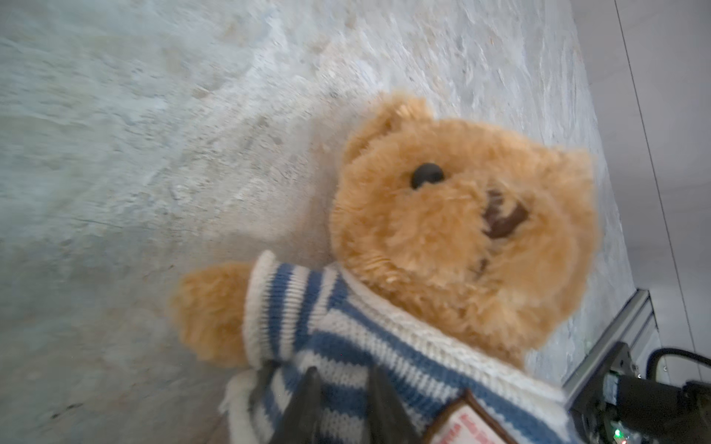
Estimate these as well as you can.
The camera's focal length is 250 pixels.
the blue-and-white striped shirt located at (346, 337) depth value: 9.1cm.
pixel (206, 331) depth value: 10.0cm.
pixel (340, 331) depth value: 9.2cm.
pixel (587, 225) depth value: 9.7cm.
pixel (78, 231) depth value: 10.7cm.
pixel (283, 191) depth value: 15.4cm.
